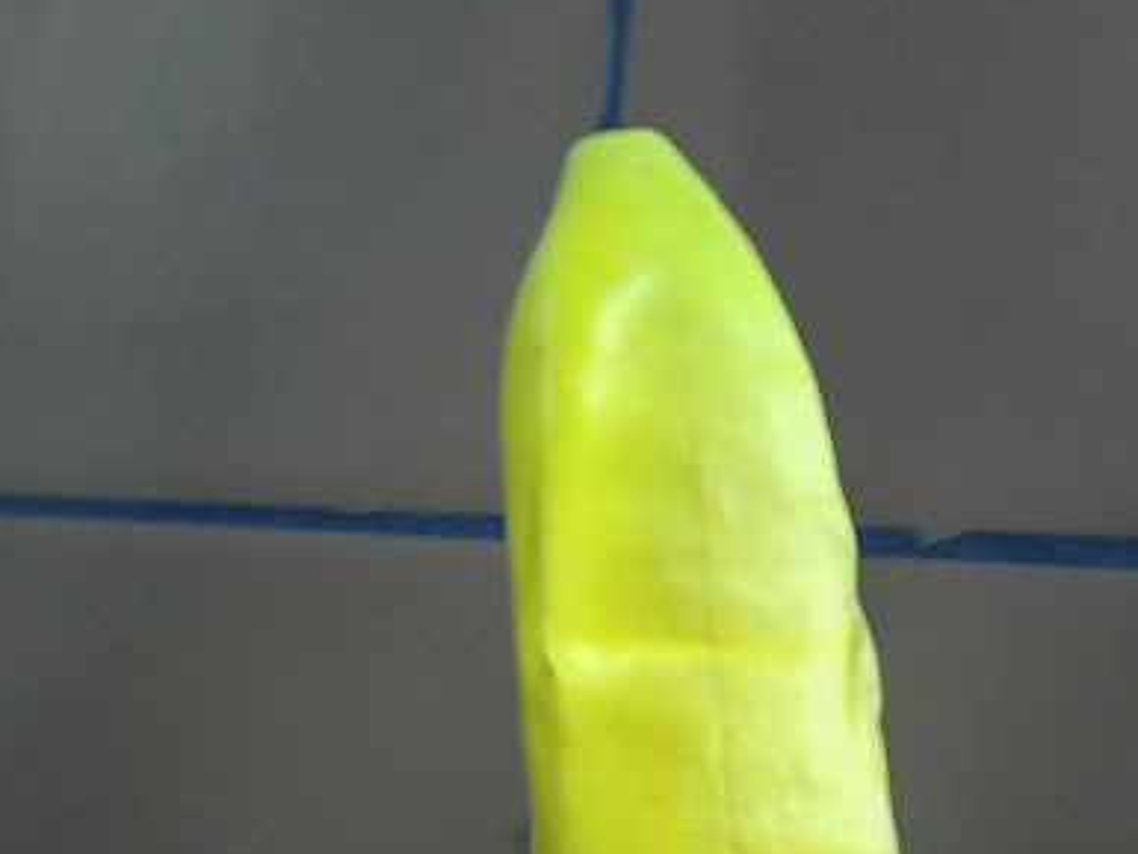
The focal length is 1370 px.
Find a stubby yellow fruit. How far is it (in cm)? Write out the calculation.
Location: (702, 689)
Endpoints: (528, 751), (878, 725)
Apparent size = √((878 - 528)² + (751 - 725)²) = 351 px
True size ≈ 3.5 cm
Depth = focal length · true size / apparent size = 1370 · 3.5 / 351 = 13.7 cm
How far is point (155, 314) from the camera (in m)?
0.604
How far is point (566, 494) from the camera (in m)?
0.135
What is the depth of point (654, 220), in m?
0.144
